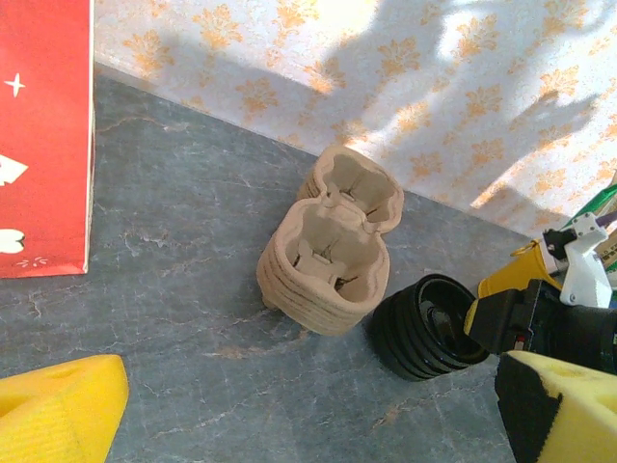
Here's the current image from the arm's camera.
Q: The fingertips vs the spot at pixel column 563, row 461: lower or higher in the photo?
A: higher
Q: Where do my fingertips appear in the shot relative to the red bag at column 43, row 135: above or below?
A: below
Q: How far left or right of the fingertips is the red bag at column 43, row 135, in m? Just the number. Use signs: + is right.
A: -0.140
